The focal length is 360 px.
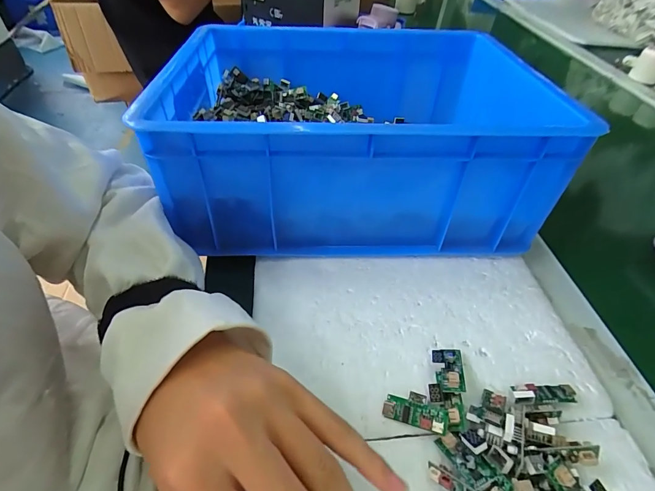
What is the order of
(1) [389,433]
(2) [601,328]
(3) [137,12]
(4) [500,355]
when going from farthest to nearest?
(3) [137,12] > (2) [601,328] > (4) [500,355] > (1) [389,433]

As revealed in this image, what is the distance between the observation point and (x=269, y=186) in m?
0.28

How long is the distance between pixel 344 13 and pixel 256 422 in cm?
67.8

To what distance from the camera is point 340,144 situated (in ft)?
0.80

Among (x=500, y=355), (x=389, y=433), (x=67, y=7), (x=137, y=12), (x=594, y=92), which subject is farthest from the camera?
(x=67, y=7)

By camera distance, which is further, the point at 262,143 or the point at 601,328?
the point at 601,328

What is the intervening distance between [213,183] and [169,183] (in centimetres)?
3.2

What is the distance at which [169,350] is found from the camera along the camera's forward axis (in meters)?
0.19

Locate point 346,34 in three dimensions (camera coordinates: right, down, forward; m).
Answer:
(0.021, -0.242, 0.409)

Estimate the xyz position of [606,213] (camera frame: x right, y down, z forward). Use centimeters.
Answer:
(89.7, -10.4, 115.2)

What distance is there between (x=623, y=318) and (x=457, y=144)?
33.7 cm

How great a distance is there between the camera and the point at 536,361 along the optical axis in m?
0.26

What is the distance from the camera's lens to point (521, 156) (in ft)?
0.85

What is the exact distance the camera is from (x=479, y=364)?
0.26m

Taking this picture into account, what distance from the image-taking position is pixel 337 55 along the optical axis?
42.5cm

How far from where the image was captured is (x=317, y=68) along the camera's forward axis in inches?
17.61

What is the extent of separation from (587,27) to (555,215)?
59.1 centimetres

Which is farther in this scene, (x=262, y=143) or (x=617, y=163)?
(x=617, y=163)

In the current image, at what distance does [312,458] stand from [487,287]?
0.22m

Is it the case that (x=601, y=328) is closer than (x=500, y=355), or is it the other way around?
(x=500, y=355)

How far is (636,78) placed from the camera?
688 millimetres

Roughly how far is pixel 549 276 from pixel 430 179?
6.62 inches

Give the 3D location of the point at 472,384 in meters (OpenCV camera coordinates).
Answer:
(0.101, 0.097, 0.251)
